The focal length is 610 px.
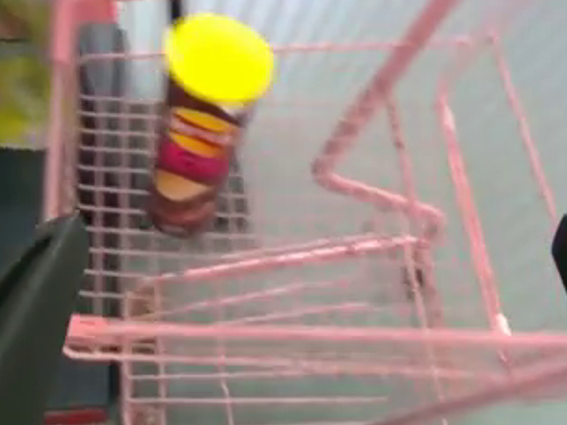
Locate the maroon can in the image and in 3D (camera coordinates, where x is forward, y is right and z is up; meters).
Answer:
(203, 125), at (0.407, -0.053, 0.056)

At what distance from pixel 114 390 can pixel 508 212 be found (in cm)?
93.4

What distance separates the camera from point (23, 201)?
0.654 meters

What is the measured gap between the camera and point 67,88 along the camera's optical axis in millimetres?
498

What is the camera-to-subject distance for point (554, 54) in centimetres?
158.9

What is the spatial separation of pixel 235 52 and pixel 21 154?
38.7 centimetres

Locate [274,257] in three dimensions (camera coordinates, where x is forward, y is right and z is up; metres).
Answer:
(1.120, -0.017, -0.085)

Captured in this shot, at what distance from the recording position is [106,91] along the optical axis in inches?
24.06

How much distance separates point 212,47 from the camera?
15.48 inches

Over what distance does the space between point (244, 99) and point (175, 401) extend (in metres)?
0.752

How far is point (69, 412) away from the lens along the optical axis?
93.4cm

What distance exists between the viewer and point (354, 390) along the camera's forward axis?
3.657 feet

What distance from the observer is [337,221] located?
4.112 ft

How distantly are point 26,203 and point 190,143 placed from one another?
310 millimetres

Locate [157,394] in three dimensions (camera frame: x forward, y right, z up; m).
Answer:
(1.009, -0.213, -0.309)

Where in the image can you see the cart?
(235, 329)
